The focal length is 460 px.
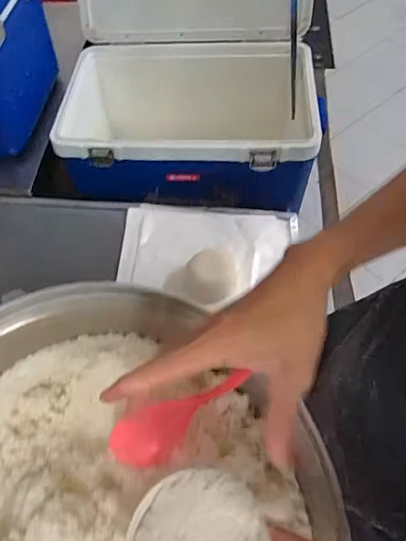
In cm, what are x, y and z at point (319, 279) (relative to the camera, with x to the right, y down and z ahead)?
(8.4, 0.3, 35.2)

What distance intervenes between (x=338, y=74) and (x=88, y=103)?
161.6cm

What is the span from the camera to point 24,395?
0.594 meters

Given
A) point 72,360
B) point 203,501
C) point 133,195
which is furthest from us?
point 133,195

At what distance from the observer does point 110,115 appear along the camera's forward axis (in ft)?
3.398

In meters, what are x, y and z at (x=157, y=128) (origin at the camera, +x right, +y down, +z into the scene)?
(-0.113, -0.352, 1.077)

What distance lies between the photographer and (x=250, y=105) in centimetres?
103.1

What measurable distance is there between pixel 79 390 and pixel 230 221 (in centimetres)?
39.4

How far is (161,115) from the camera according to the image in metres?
1.050

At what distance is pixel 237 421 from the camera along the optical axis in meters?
0.539

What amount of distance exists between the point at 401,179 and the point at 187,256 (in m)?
0.448

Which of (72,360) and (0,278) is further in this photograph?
(0,278)

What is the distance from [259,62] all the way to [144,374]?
83.0cm

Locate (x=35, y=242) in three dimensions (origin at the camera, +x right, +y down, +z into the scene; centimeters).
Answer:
(-31.6, -5.9, 83.4)

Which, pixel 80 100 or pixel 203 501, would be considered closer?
pixel 203 501

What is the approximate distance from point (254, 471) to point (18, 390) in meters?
0.308

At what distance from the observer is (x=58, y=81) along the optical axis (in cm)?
97.5

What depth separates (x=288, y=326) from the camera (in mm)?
335

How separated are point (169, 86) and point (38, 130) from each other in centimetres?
31.6

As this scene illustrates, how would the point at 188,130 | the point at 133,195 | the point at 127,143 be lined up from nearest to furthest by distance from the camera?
the point at 127,143, the point at 133,195, the point at 188,130

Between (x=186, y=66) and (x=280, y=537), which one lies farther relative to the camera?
(x=186, y=66)

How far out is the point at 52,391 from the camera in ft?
1.953

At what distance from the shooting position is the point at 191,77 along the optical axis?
38.68 inches
